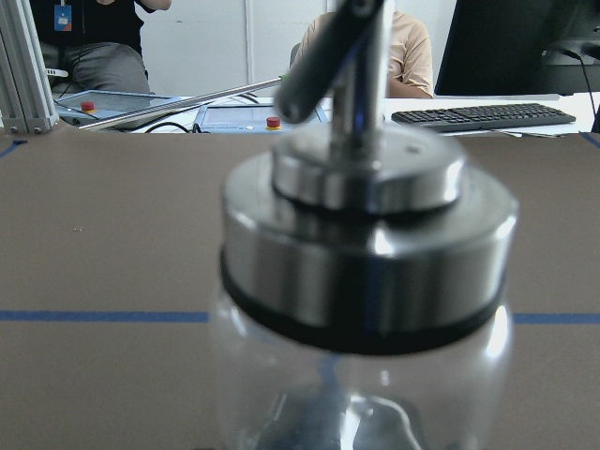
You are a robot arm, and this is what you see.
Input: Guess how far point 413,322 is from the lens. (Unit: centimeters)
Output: Around 11.3 cm
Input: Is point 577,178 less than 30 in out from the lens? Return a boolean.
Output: True
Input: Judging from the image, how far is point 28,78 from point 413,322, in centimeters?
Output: Around 64.4 cm
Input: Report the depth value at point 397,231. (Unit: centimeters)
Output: Around 9.4 cm
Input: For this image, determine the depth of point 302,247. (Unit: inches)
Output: Around 3.4 in
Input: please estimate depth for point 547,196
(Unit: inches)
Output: Around 18.7 in
